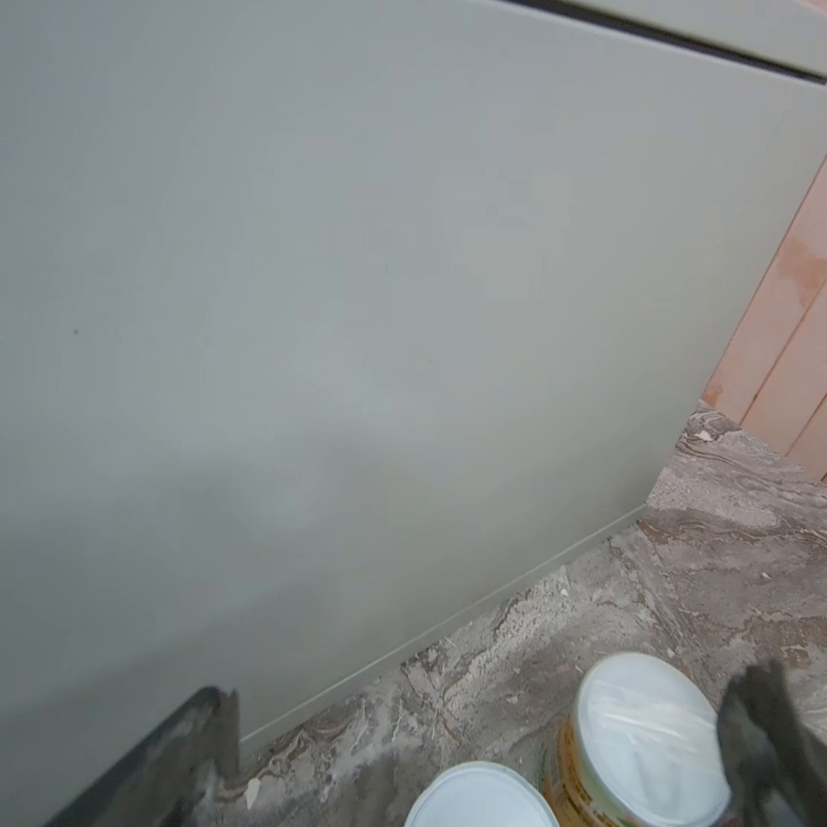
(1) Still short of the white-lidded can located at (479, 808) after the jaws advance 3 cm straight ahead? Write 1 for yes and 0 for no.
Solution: 1
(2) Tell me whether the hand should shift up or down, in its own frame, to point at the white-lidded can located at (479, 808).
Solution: down
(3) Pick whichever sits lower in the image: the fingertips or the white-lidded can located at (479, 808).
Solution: the white-lidded can located at (479, 808)
